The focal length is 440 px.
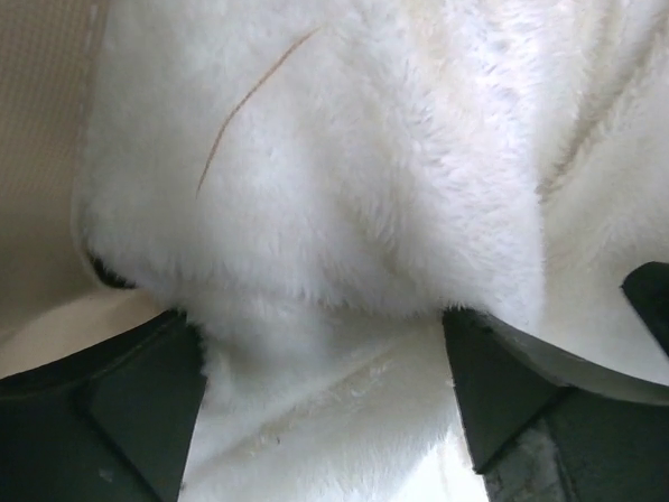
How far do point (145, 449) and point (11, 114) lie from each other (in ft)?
0.255

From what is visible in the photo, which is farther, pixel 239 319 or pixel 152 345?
pixel 239 319

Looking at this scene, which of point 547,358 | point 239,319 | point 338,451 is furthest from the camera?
point 338,451

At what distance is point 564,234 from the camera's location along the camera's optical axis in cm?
15.4

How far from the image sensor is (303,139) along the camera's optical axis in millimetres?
108

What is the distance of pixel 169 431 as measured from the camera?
0.109m

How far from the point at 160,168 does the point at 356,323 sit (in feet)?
0.226

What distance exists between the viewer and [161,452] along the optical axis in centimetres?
10.4

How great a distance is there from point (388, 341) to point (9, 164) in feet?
0.360

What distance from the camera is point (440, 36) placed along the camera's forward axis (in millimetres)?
102

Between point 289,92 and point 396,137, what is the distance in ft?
0.091

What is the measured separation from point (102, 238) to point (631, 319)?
0.178m

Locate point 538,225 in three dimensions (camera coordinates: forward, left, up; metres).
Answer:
(0.134, -0.063, 0.008)

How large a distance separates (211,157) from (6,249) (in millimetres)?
55

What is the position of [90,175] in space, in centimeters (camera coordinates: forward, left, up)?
(10.6, 6.0, 1.9)

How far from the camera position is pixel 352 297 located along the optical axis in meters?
0.126

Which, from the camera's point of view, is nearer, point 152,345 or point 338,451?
point 152,345

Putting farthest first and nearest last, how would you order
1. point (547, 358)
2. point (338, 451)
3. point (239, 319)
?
point (338, 451)
point (239, 319)
point (547, 358)

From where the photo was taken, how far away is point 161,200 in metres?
0.107

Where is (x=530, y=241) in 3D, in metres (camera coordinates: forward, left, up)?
(0.130, -0.059, 0.003)

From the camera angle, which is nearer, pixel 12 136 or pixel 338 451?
pixel 12 136

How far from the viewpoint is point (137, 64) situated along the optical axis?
0.095 meters

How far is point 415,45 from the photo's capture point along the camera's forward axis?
10.0 cm
